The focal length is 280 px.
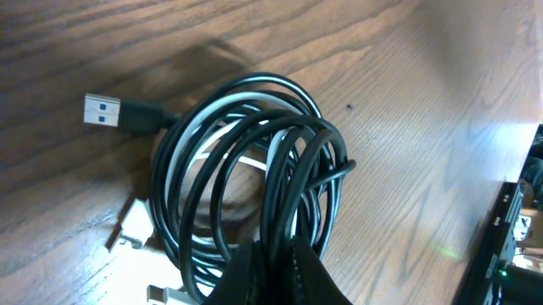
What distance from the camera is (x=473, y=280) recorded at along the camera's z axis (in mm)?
407

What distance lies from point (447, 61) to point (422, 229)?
0.209 m

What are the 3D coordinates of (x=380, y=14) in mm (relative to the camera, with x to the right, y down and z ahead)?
(95, -123, 243)

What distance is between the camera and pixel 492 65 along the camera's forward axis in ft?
1.488

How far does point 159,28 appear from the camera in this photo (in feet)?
0.427

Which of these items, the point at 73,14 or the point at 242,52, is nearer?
the point at 73,14

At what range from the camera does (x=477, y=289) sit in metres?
0.393

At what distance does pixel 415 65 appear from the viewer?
0.287 metres

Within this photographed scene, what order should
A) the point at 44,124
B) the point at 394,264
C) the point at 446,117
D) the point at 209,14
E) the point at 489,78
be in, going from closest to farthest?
the point at 44,124, the point at 209,14, the point at 394,264, the point at 446,117, the point at 489,78

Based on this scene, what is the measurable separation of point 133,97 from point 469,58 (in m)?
0.446

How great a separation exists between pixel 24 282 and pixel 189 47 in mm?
121

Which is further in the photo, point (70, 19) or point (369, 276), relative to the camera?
point (369, 276)

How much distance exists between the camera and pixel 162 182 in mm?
121

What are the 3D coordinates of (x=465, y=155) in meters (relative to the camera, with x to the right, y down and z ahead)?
(0.273, 0.003, 0.390)

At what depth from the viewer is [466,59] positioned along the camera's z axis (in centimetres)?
37.9

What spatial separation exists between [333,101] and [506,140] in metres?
0.516

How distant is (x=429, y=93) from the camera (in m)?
0.311
